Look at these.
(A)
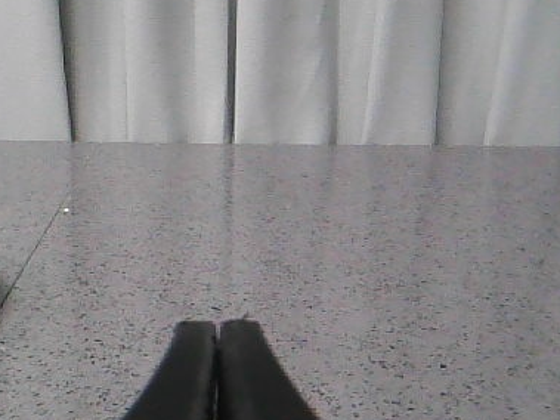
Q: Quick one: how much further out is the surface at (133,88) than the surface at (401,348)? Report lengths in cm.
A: 35.3cm
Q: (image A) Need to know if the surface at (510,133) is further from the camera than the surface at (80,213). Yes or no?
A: yes
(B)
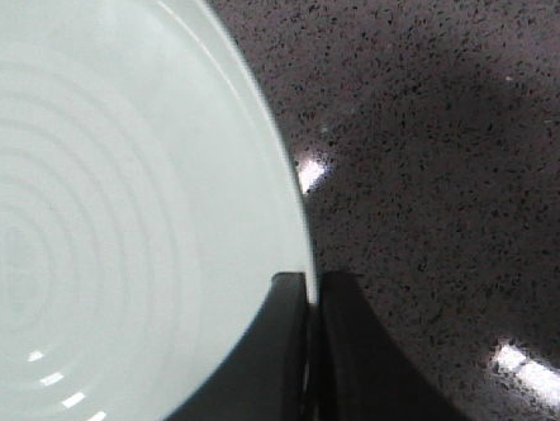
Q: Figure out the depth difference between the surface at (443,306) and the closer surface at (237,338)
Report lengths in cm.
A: 12.6cm
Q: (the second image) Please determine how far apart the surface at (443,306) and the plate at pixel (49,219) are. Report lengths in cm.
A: 17.1cm
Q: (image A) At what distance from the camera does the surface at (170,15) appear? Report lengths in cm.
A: 72.7cm
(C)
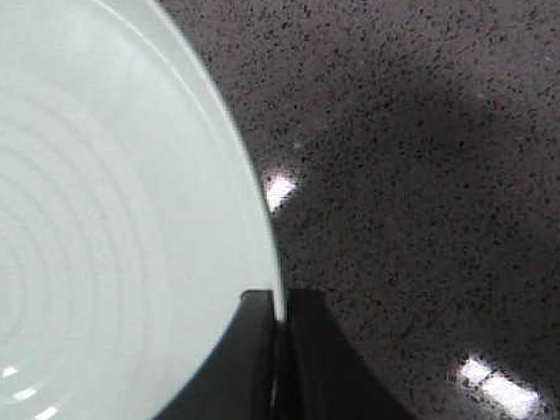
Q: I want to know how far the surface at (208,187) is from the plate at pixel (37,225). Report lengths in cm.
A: 4.7cm
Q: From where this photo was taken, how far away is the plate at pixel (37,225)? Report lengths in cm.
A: 15.0cm
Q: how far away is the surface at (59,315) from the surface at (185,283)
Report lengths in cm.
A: 3.5cm
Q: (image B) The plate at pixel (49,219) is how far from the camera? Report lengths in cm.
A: 15.4cm
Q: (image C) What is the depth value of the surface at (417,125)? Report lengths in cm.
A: 27.5cm
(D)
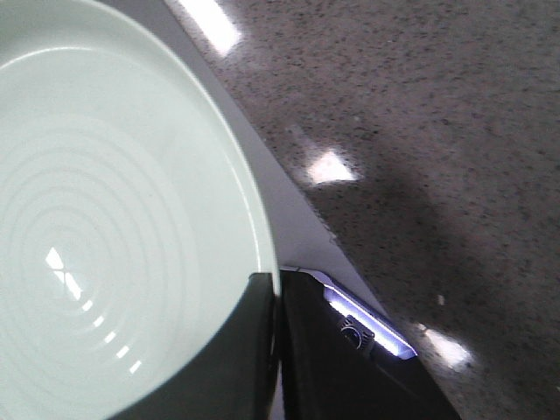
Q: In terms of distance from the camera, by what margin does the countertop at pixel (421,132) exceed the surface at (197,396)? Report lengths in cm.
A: 19.3cm
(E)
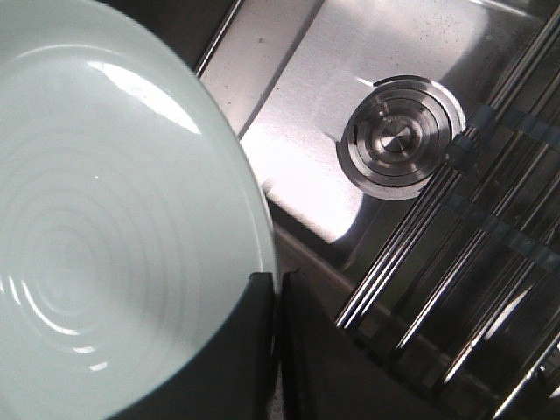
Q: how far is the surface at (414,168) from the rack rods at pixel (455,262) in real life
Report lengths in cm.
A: 16.0cm
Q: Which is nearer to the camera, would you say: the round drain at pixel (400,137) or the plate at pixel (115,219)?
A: the plate
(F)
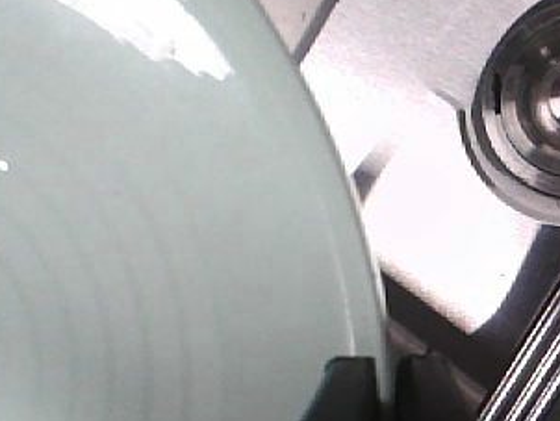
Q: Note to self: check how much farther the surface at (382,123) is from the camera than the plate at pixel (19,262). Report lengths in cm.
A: 35.5cm
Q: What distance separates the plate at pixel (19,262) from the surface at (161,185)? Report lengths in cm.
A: 2.9cm
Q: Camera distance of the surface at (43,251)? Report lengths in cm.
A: 15.3cm
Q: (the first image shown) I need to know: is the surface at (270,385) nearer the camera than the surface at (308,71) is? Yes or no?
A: yes
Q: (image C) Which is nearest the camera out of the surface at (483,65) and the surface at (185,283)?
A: the surface at (185,283)
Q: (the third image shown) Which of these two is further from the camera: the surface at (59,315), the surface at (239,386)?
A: the surface at (59,315)
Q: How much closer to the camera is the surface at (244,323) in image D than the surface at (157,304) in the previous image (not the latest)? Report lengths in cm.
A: 5.6cm
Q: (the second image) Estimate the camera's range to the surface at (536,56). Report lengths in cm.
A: 25.4cm
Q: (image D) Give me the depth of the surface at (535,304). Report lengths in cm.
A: 21.8cm
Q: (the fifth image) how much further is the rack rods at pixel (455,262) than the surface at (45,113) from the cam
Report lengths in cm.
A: 16.1cm
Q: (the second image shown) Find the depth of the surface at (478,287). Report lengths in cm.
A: 25.9cm
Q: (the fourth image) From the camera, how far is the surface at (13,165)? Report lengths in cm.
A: 15.8cm
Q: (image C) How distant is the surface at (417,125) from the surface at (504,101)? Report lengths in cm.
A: 3.8cm
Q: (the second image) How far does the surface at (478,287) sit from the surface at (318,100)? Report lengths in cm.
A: 11.4cm
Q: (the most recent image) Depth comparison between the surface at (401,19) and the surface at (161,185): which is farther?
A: the surface at (401,19)
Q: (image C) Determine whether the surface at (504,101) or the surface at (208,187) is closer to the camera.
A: the surface at (208,187)
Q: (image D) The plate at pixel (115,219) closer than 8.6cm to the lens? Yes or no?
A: no
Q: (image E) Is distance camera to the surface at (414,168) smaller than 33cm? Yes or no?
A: no
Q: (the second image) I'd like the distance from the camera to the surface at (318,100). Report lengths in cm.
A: 30.0cm
